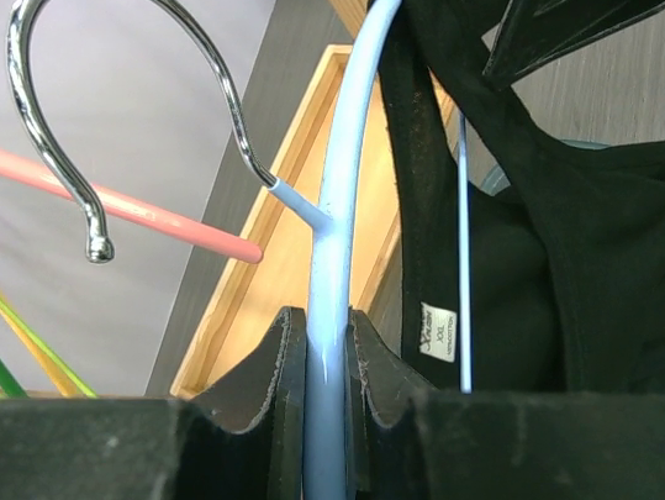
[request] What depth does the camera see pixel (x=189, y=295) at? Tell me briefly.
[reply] It's roughly 0.785 m from the lens.
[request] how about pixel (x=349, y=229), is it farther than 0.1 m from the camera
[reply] Yes.
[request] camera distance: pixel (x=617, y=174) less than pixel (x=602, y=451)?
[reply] No.
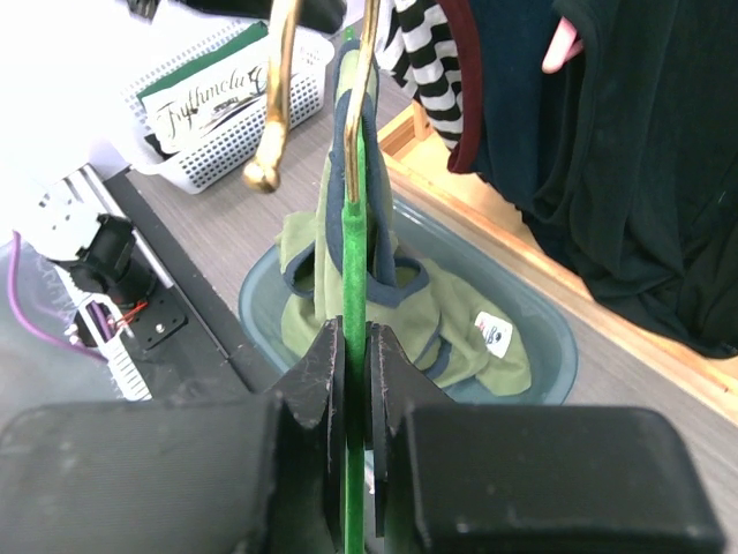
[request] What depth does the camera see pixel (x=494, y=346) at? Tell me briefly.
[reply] It's roughly 0.501 m from the lens.
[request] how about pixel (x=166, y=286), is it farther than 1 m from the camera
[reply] No.
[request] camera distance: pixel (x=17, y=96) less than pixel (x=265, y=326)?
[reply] No.
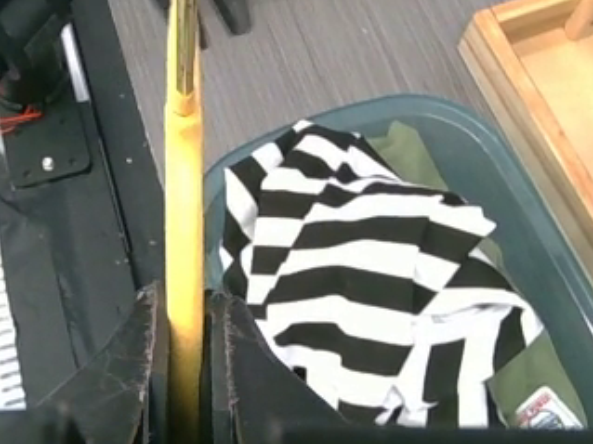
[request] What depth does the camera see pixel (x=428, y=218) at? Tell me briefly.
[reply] It's roughly 0.434 m from the lens.
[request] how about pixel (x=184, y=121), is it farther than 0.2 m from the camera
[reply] No.
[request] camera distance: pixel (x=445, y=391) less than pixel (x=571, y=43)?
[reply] Yes.
